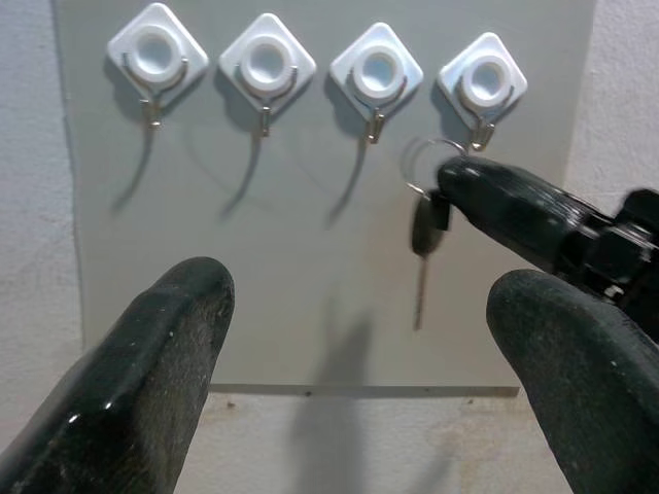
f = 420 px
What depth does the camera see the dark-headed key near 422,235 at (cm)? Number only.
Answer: 22.9
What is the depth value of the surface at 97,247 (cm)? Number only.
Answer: 24.3
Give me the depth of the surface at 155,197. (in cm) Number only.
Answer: 23.9
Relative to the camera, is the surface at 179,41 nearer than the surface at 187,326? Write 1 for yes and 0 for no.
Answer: 0
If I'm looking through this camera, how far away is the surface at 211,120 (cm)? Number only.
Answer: 23.0
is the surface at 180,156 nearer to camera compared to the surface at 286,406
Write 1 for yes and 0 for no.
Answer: 1
